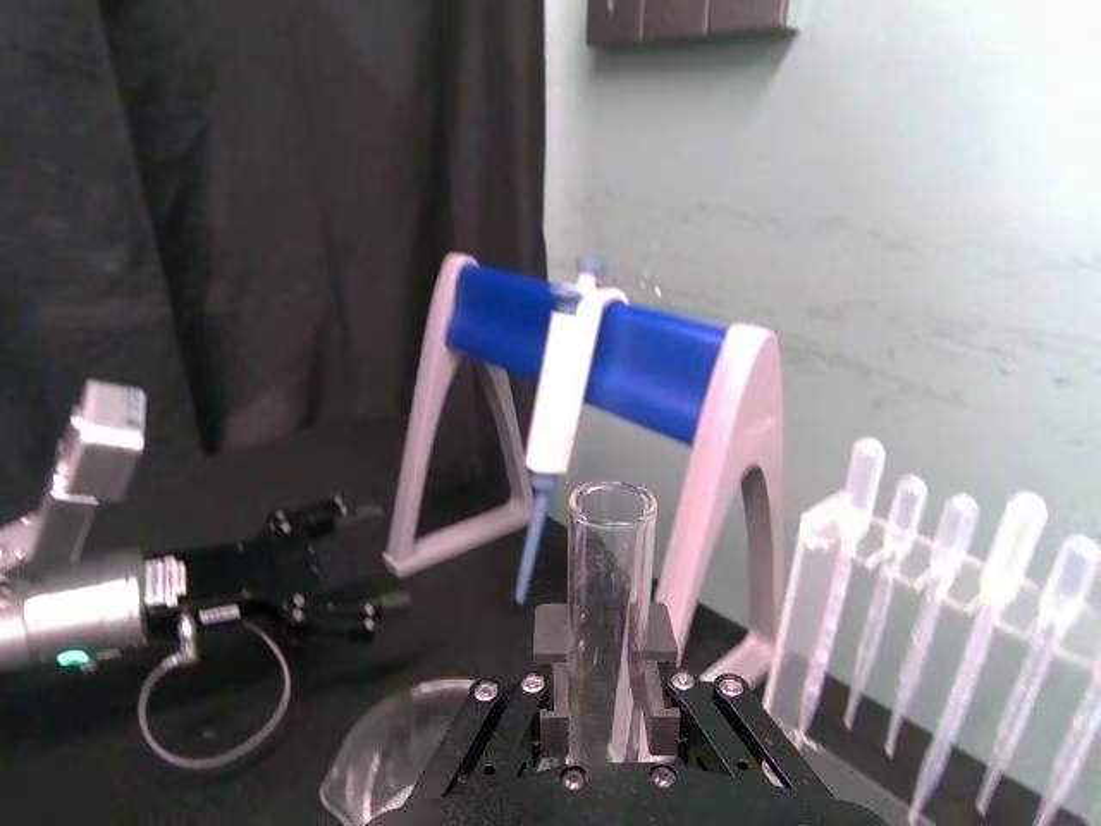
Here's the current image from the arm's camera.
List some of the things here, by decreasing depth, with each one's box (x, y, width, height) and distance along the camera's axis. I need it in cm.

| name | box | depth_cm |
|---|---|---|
| black curtain | [0, 0, 545, 515] | 74.1 |
| clear acrylic rack | [766, 439, 335, 385] | 70.6 |
| blue and white pipette stand | [384, 253, 400, 430] | 47.9 |
| white and blue micropipette | [514, 260, 114, 344] | 41.4 |
| white and blue micropipette | [797, 437, 89, 308] | 33.3 |
| white and blue micropipette | [843, 473, 84, 255] | 32.2 |
| clear glass beaker | [320, 678, 151, 148] | 31.9 |
| white and blue micropipette | [884, 494, 95, 263] | 31.3 |
| white and blue micropipette | [908, 492, 140, 331] | 28.7 |
| white and blue micropipette | [977, 535, 122, 279] | 27.9 |
| clear glass beaker | [566, 482, 91, 284] | 12.3 |

